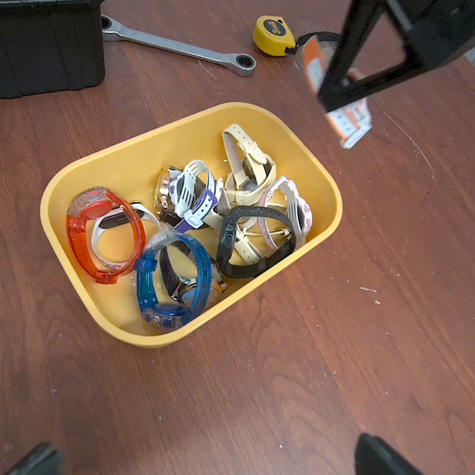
Find the left/right offset of the watch at <96, 201> relative to the tips of the gripper.
(a) right: 9.8 cm (b) left: 9.8 cm
b
